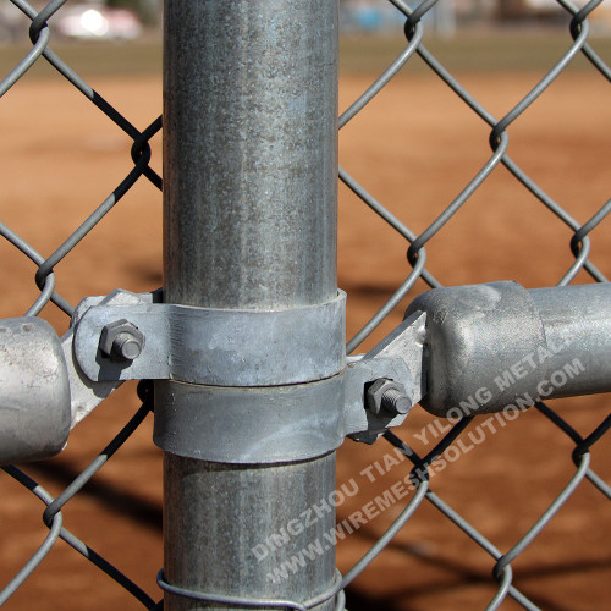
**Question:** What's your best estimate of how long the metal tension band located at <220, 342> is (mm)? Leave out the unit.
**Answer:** 94

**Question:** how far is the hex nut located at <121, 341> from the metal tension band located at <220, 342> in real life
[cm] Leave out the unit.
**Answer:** 3.4

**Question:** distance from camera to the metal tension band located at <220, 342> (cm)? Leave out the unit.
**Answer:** 50.6

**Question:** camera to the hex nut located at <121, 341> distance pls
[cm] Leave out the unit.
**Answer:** 50.7

